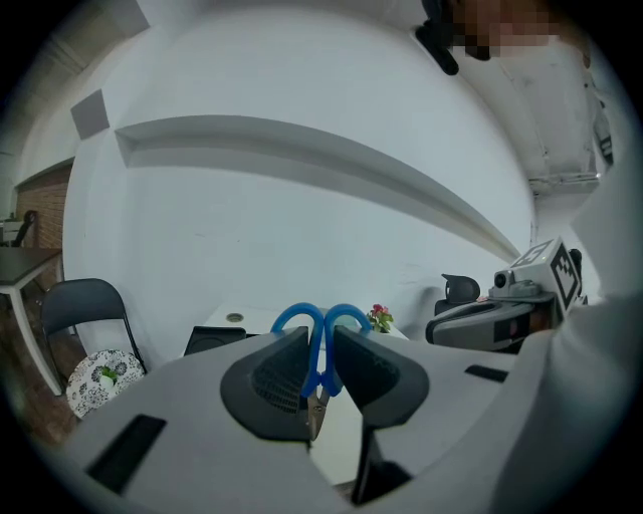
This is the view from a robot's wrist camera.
1. Which one is less deep in the scene, pixel [268, 207] or pixel [388, 361]? Tell me briefly.
Closer: pixel [388, 361]
2. Which one is less deep in the scene, pixel [405, 280] or pixel [231, 265]? Tell me briefly.
Closer: pixel [231, 265]
3. Are the camera and pixel [189, 181] separated by more than 10 in?
yes
4. Depth reading at pixel [317, 190]? Answer in a sentence.
I'd say 24.0 in.
5. What distance separates pixel [392, 170] from the camera? Tell me briefly.
Looks like 23.3 in.
